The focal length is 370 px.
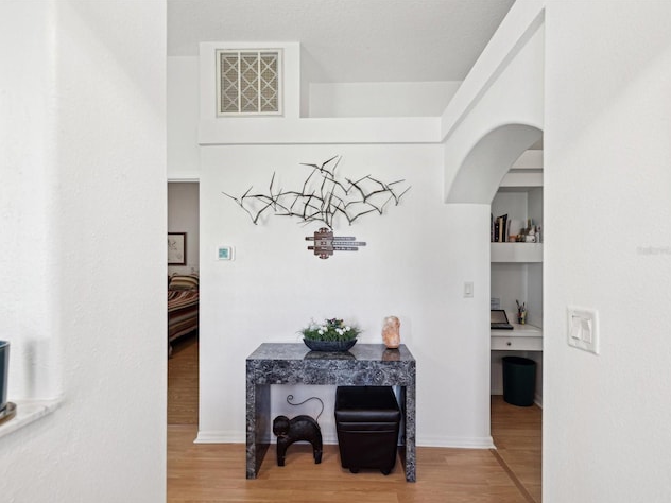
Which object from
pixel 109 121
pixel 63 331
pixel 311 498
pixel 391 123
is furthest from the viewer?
pixel 391 123

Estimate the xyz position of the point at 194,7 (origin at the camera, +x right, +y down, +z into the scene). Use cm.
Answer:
(-89, -155, 233)

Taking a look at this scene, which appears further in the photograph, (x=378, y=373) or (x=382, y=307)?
(x=382, y=307)

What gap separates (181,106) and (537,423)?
12.7 ft

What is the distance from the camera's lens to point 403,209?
8.93 ft

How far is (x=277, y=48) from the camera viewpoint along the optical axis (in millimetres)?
2711

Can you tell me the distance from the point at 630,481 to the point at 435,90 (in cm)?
299

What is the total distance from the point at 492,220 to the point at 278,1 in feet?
8.24

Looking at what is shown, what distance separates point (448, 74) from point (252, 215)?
78.7 inches

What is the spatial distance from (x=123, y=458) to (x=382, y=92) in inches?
121

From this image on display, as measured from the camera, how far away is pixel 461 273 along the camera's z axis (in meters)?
2.71

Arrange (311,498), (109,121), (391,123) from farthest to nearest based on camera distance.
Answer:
1. (391,123)
2. (311,498)
3. (109,121)

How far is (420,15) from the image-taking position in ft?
7.78

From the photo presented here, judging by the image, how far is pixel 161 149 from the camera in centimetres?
103

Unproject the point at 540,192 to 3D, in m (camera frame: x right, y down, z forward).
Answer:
(1.89, -0.54, 3.36)

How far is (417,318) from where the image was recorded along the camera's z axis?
2.73 meters

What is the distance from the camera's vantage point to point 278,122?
2.70 m

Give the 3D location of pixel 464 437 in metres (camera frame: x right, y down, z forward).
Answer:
(0.94, 1.36, 2.68)

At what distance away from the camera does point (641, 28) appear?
798 millimetres

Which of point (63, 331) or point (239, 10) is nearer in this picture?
point (63, 331)

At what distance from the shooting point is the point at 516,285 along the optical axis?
3595mm

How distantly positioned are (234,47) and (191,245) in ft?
14.6
